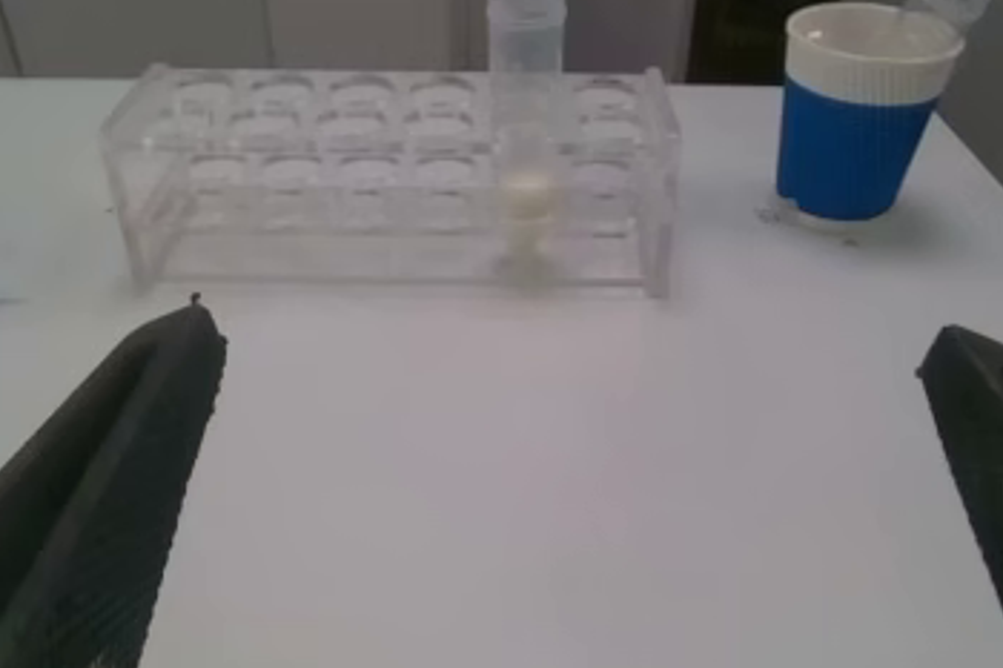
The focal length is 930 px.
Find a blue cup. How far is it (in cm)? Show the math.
Location: (875, 53)
Endpoints: (861, 223), (878, 5)
Size in pixels = √((878 - 861)² + (223 - 5)²) = 219 px
Physical size ≈ 10.4 cm
Depth = focal length × physical size / size in pixels = 930 × 10.4 / 219 = 44.2 cm
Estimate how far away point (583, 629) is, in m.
0.280
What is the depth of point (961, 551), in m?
0.303
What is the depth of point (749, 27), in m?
2.628
